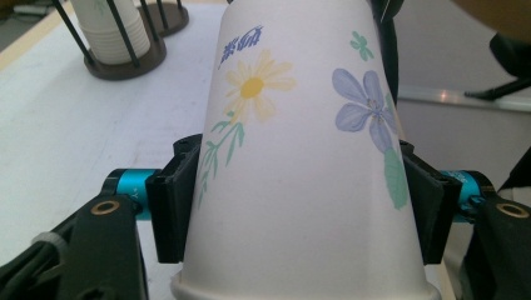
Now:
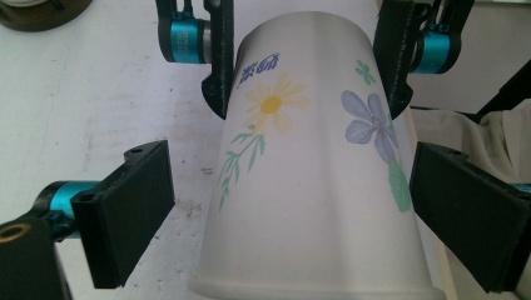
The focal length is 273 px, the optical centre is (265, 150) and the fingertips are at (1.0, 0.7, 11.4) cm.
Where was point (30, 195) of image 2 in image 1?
[78, 193]
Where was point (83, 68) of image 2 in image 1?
[143, 106]
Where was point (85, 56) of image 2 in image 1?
[146, 99]
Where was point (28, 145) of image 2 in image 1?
[87, 156]
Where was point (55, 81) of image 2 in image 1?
[120, 113]
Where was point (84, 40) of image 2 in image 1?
[148, 88]
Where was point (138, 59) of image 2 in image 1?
[186, 103]
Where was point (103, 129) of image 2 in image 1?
[148, 150]
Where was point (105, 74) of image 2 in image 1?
[159, 112]
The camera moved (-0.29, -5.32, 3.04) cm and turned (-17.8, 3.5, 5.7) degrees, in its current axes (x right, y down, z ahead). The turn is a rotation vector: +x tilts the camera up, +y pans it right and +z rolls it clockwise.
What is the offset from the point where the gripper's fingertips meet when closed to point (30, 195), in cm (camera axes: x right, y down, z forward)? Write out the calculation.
Same point in image 1: (78, 193)
Lens distortion: small
Without the rotation = (78, 193) rotated by (17.8, -3.5, -5.7) degrees = (56, 128)
Disparity in y = 128 - 195 = -67 px
Pixels from centre = 128 - 150 = -22 px
Depth = (focal length × move down - pixels from centre × move ahead) / disparity = (273 × (-5.32) - (-22) × 3.04) / (-67) = (-1452.36 - (-66.88)) / (-67) = -1385.48 / (-67) = 20.7 cm
Right of the camera ≈ -18.1 cm
Down from the camera ≈ 3.5 cm
From the fingertips = (right, down, depth) - fingertips = (-18.1, 3.5, 20.7) - (1.0, 0.7, 11.4) = (-19.1, 2.8, 9.3) cm
Between the fingers? no
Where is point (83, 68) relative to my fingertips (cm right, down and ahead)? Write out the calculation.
Same point in image 1: (143, 106)
Lens distortion: small
Without the rotation = (143, 106) rotated by (17.8, -3.5, -5.7) degrees = (100, 24)
Disparity in y = 24 - 68 = -44 px
Pixels from centre = 24 - 150 = -126 px
Depth = (focal length × move down - pixels from centre × move ahead) / disparity = (273 × (-5.32) - (-126) × 3.04) / (-44) = (-1452.36 - (-383.04)) / (-44) = -1069.32 / (-44) = 24.3 cm
Right of the camera ≈ -16.4 cm
Down from the camera ≈ -7.4 cm
From the fingertips = (right, down, depth) - fingertips = (-16.4, -7.4, 24.3) - (1.0, 0.7, 11.4) = (-17.4, -8.1, 12.9) cm
Between the fingers? no
